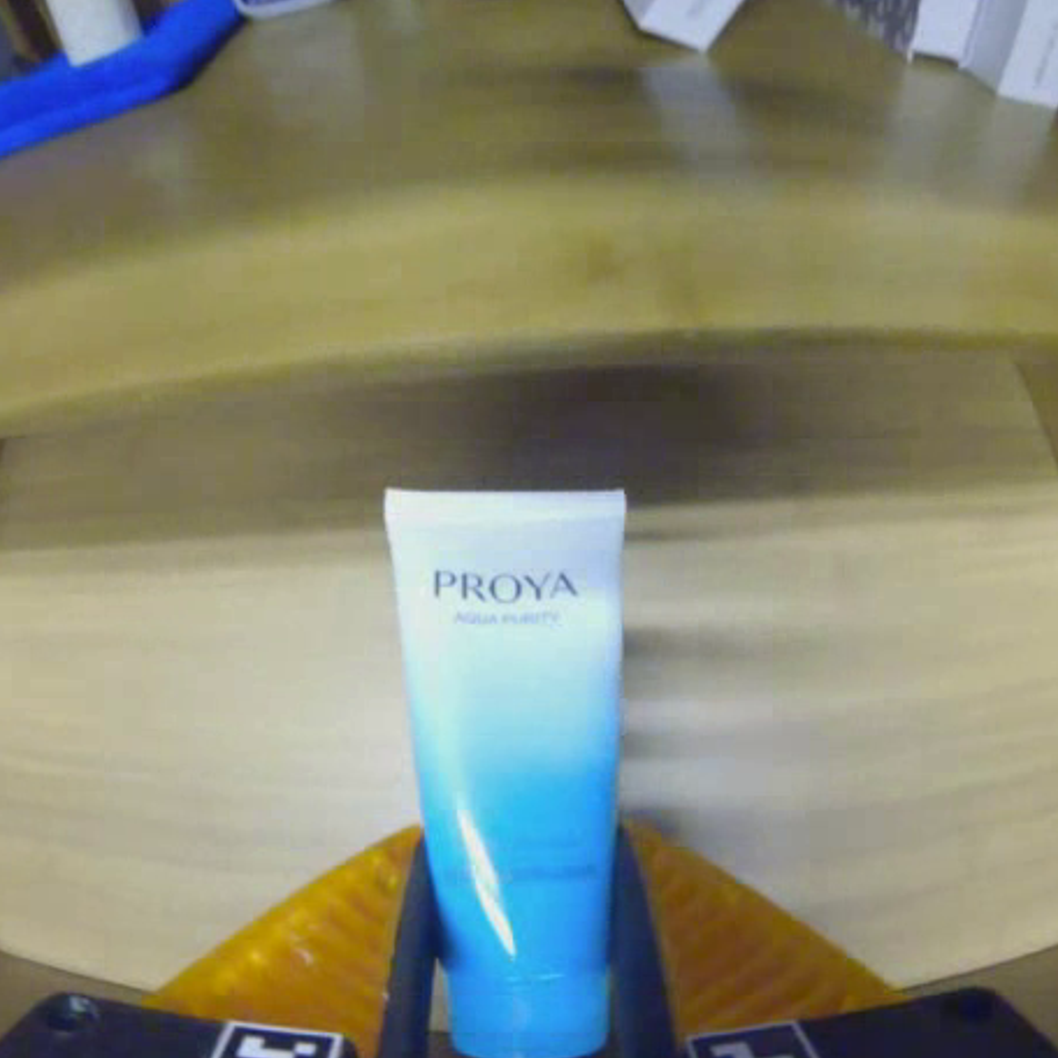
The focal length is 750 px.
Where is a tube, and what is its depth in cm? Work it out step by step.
Position in the image: (506, 558)
Opposite edges: (418, 777), (616, 777)
Apparent size = 616 - 418 = 198 px
Actual size ≈ 3.0 cm
Distance from the camera = focal length × actual size / apparent size = 750 × 3.0 / 198 = 11.4 cm
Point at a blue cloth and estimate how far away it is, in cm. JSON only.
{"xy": [22, 110], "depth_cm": 22.2}
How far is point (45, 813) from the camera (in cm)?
21.7
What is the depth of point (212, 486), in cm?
27.0
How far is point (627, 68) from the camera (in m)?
0.216
